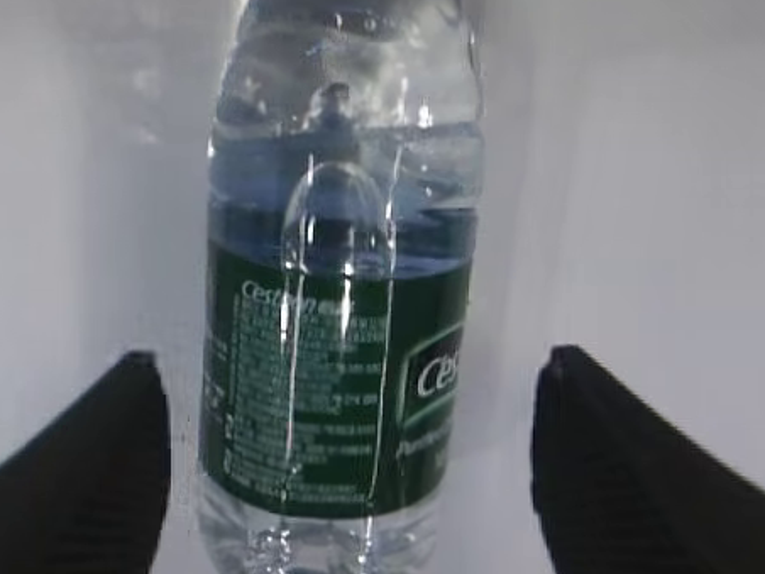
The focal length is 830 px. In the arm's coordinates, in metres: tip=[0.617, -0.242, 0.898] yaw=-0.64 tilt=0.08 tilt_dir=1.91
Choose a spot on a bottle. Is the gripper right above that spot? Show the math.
Bottle: at (347, 139)
Going straight down, the gripper lands at: (356, 245)
Error right in the picture ≈ -0.002 m
Error up in the picture ≈ 0.020 m
Picture right, in the arm's axes = (cos(yaw), sin(yaw)) = (cos(-0.64), sin(-0.64)) = (0.802, -0.597)
Picture up, in the arm's axes = (-sin(yaw), cos(yaw)) = (0.597, 0.802)
Move = error right × picture right + error up × picture up = -0.002 × (0.802, -0.597) + 0.020 × (0.597, 0.802) = (0.010, 0.017) m
Target = tip + move = (0.617, -0.242) + (0.010, 0.017) = (0.627, -0.225) m
Length of the move = √(0.010² + 0.017²) = 0.01972 m
Lined up (within 0.02 m)? 0.01972 < 0.02, so yes
